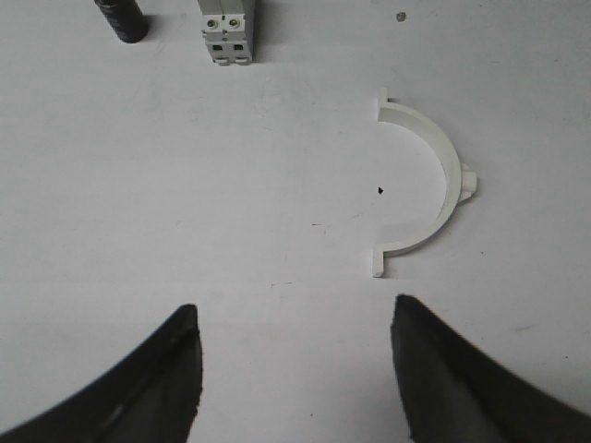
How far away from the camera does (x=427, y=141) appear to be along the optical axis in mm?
366

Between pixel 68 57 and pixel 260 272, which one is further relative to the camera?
pixel 68 57

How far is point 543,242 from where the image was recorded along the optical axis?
0.34 m

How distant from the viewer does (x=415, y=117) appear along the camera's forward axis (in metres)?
0.35

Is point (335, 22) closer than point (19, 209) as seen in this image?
No

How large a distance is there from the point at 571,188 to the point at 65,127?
16.26 inches

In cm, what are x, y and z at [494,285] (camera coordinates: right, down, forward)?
(14.5, 5.4, 32.8)

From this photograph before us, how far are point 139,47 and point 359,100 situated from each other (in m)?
0.21

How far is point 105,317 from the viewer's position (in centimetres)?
33.9

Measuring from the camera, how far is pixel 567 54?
385 millimetres

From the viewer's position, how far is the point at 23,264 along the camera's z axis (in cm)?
35.7

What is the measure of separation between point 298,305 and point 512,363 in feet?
0.49

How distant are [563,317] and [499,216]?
0.08m

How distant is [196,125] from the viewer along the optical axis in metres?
0.39

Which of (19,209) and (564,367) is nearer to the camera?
(564,367)

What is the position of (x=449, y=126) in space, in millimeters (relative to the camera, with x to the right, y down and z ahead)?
(127, -68, 371)

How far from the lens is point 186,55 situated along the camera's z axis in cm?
41.1

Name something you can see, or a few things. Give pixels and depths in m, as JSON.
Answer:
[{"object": "black cylinder", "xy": [123, 18], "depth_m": 0.390}, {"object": "red switch", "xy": [228, 28], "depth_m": 0.364}]
